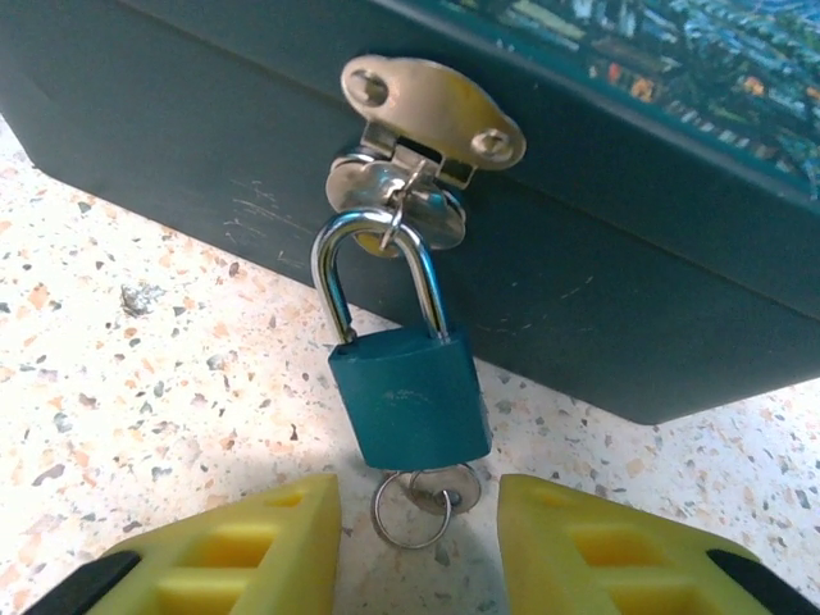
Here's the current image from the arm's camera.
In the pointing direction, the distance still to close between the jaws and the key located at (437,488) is 1.0cm.
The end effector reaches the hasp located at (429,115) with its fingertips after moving 0.1cm to the right, 6.7cm up and 0.4cm back.
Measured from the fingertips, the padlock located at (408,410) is 2.0cm away.
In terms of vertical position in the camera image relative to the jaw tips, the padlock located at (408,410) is further up.
